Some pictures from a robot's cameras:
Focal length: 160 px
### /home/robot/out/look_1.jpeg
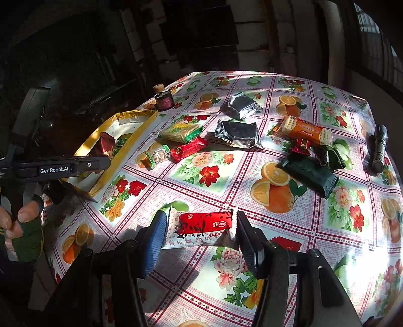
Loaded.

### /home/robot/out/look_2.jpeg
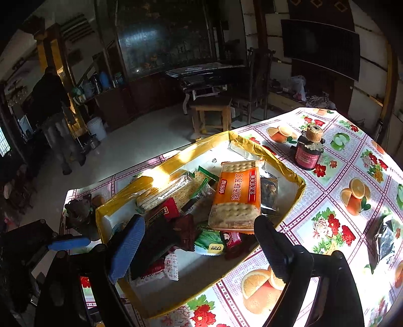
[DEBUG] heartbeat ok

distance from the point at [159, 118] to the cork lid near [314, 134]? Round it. 247 cm
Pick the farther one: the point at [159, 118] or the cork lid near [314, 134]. the point at [159, 118]
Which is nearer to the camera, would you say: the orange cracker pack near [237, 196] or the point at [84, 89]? the orange cracker pack near [237, 196]
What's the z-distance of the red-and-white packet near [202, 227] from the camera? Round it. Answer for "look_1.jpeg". 10 cm
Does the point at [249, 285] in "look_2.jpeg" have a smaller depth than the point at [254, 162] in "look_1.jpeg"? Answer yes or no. yes
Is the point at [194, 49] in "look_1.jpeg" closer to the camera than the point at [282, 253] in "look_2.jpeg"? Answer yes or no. no
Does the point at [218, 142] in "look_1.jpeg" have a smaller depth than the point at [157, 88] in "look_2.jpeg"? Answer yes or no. yes
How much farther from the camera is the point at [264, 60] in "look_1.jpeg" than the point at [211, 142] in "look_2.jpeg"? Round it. 135 cm
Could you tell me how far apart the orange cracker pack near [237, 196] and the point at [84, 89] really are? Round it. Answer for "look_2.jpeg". 294 cm
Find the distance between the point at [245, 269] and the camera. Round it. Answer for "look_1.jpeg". 14 cm
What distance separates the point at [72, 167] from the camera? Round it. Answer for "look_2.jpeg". 183 cm
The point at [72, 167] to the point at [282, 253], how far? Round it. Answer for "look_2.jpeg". 269 cm
